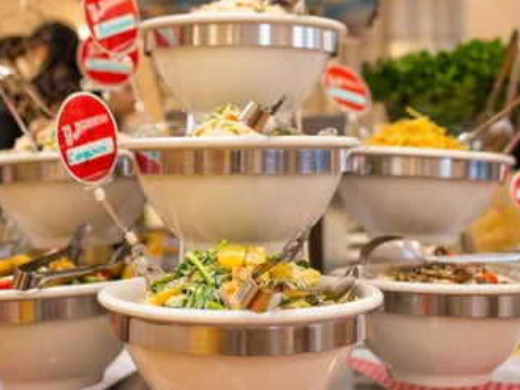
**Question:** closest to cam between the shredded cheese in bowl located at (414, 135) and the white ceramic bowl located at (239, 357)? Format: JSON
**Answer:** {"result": "white ceramic bowl"}

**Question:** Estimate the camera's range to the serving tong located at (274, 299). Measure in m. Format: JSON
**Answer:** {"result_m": 1.40}

